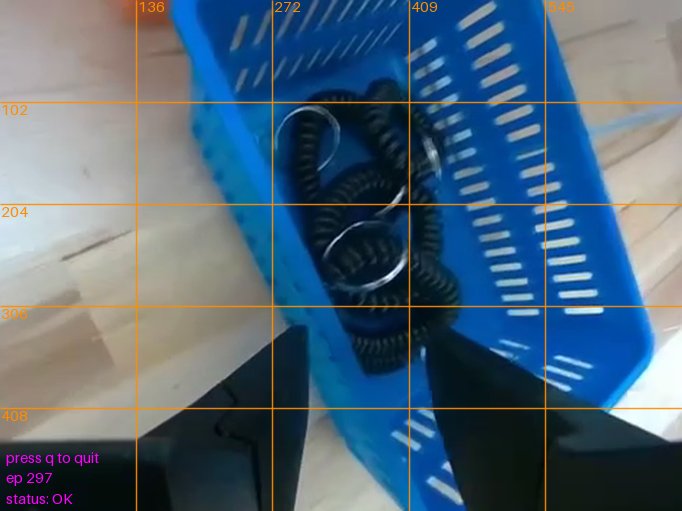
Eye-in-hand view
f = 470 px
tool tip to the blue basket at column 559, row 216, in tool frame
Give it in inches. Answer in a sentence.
In gripper coordinates, the offset from the fingertips to the blue basket at column 559, row 216 is 2.8 in right, 0.6 in up and 2.6 in forward.
